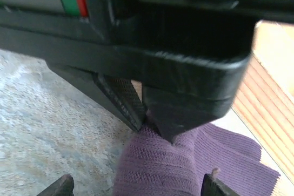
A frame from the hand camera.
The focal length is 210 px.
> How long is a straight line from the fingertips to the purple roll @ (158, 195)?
1.0 cm
